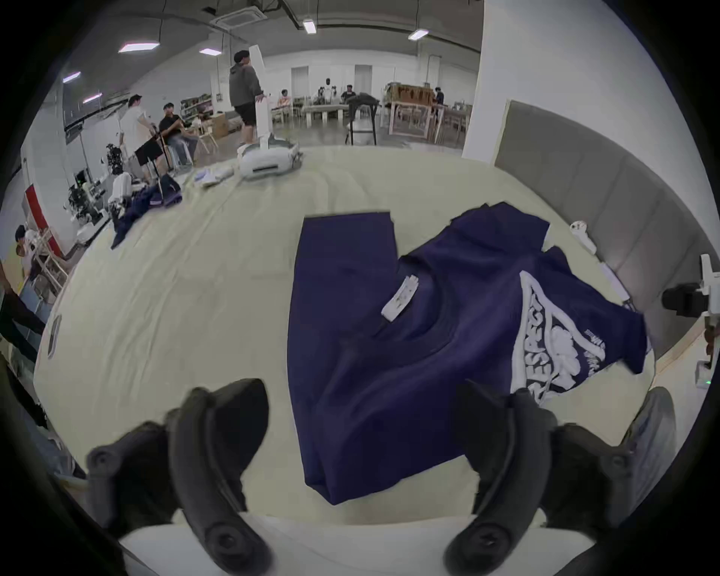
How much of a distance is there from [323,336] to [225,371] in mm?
117

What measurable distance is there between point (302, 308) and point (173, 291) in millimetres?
231

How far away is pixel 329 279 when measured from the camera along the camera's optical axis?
0.272 meters

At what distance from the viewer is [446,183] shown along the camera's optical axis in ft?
1.714

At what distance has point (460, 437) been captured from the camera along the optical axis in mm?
77

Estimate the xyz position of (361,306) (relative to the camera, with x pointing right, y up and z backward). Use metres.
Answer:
(0.001, -0.020, -0.244)

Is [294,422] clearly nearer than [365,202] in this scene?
Yes

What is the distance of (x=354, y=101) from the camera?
1.974m

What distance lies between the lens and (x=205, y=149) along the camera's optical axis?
2.941 metres

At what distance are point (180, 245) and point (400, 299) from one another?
0.433 metres

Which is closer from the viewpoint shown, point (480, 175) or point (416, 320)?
point (416, 320)

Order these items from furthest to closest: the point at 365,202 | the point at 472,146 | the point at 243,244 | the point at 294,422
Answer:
the point at 472,146, the point at 365,202, the point at 243,244, the point at 294,422

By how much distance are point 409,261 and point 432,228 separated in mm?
128

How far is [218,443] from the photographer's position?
48mm

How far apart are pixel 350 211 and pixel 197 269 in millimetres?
294

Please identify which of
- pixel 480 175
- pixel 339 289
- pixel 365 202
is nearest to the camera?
pixel 339 289

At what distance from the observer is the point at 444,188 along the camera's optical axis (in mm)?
501

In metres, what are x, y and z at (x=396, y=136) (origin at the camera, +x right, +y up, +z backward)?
(0.672, 2.807, -3.241)

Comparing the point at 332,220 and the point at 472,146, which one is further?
the point at 472,146

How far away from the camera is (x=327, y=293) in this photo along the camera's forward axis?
257 mm

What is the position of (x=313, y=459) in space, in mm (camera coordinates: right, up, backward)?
(-38, -140, -135)

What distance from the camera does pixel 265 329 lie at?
0.746 feet

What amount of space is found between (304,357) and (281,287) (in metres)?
0.107
